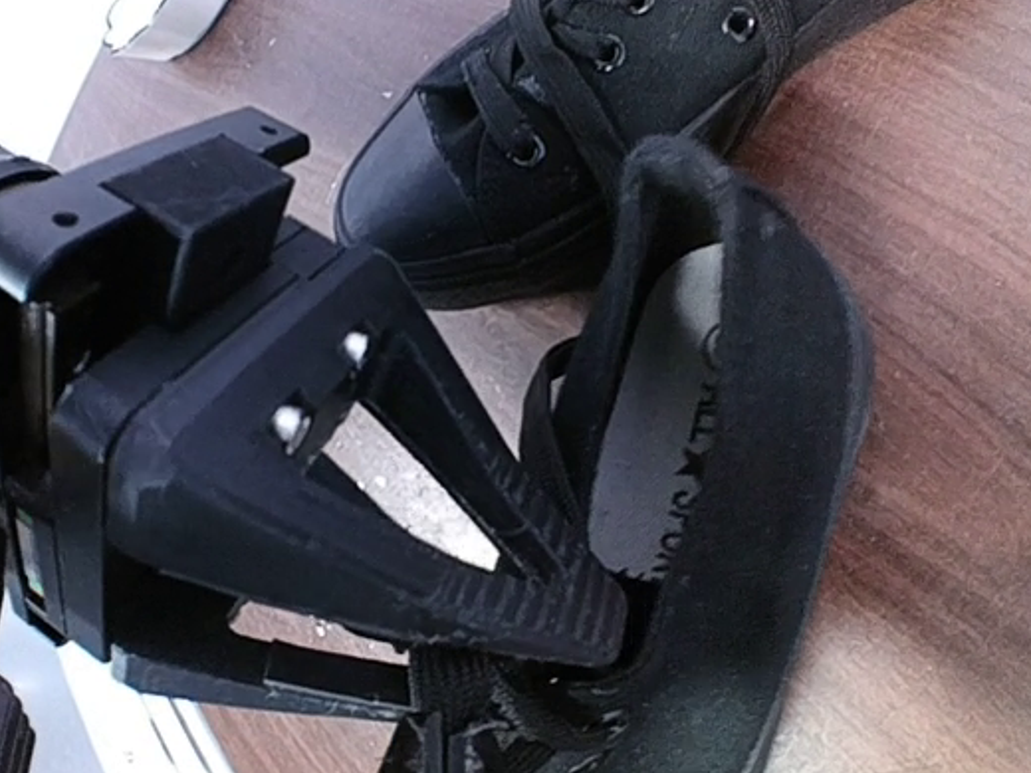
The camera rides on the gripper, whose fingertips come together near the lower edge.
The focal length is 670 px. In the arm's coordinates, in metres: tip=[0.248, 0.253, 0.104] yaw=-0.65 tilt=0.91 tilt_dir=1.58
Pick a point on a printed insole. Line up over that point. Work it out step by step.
Printed insole: at (677, 353)
Going straight down, the gripper lands at: (541, 705)
Offset right in the image ~ 0.029 m
Offset up in the image ~ 0.063 m
Image right, in the arm's axes = (cos(yaw), sin(yaw)) = (cos(-0.65), sin(-0.65)) = (0.796, -0.605)
Image up, in the arm's axes = (-sin(yaw), cos(yaw)) = (0.605, 0.796)
Move = offset right * image right + offset up * image up = 0.029 * (0.796, -0.605) + 0.063 * (0.605, 0.796) = (0.061, 0.033) m
Target = tip + move = (0.248, 0.253) + (0.061, 0.033) = (0.309, 0.286) m
Distance to move = sqrt(0.061**2 + 0.033**2) = 0.069 m
Lined up already (within 0.02 m)? 0.069 >= 0.02, so no
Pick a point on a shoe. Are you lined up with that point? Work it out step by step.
Shoe: at (683, 12)
Going straight down, the gripper lands at: (541, 705)
Offset right in the image ~ 0.043 m
Offset up in the image ~ 0.147 m
Image right, in the arm's axes = (cos(yaw), sin(yaw)) = (cos(-0.65), sin(-0.65)) = (0.796, -0.605)
Image up, in the arm's axes = (-sin(yaw), cos(yaw)) = (0.605, 0.796)
Move = offset right * image right + offset up * image up = 0.043 * (0.796, -0.605) + 0.147 * (0.605, 0.796) = (0.123, 0.091) m
Target = tip + move = (0.248, 0.253) + (0.123, 0.091) = (0.371, 0.344) m
Distance to move = sqrt(0.123**2 + 0.091**2) = 0.153 m
Lined up (within 0.02 m)? 0.153 >= 0.02, so no
